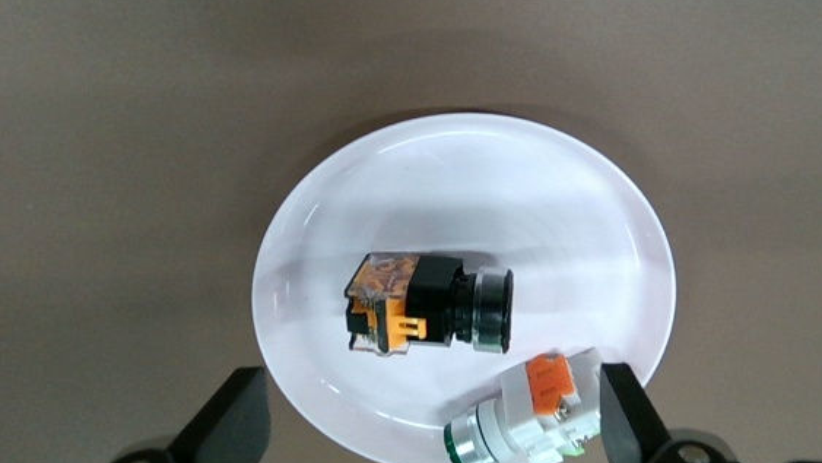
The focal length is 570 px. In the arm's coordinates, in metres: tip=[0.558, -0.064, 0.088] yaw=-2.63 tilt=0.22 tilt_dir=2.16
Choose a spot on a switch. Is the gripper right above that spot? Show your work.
Switch: pixel (424, 305)
Going straight down, the gripper lands at: (439, 235)
Offset right in the image ≈ -0.005 m
Offset up in the image ≈ -0.013 m
Image right, in the arm's axes = (cos(yaw), sin(yaw)) = (cos(-2.63), sin(-2.63)) = (-0.872, -0.490)
Image up, in the arm's axes = (-sin(yaw), cos(yaw)) = (0.490, -0.872)
Move = offset right × image right + offset up × image up = -0.005 × (-0.872, -0.490) + (-0.013) × (0.490, -0.872) = (-0.002, 0.014) m
Goal = tip + move = (0.558, -0.064) + (-0.002, 0.014) = (0.556, -0.050) m
Distance to move = √((-0.002)² + 0.014²) = 0.014 m
Lined up (within 0.02 m)? 0.014 < 0.02, so yes
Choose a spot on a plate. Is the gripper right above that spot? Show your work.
Plate: pixel (467, 181)
Going straight down, the gripper lands at: (439, 235)
Offset right in the image ≈ 0.013 m
Offset up in the image ≈ 0.026 m
Image right, in the arm's axes = (cos(yaw), sin(yaw)) = (cos(-2.63), sin(-2.63)) = (-0.872, -0.490)
Image up, in the arm's axes = (-sin(yaw), cos(yaw)) = (0.490, -0.872)
Move = offset right × image right + offset up × image up = 0.013 × (-0.872, -0.490) + 0.026 × (0.490, -0.872) = (0.001, -0.029) m
Goal = tip + move = (0.558, -0.064) + (0.001, -0.029) = (0.559, -0.093) m
Distance to move = √(0.001² + (-0.029)²) = 0.029 m
Lined up (within 0.02 m)? 0.029 ≥ 0.02, so no
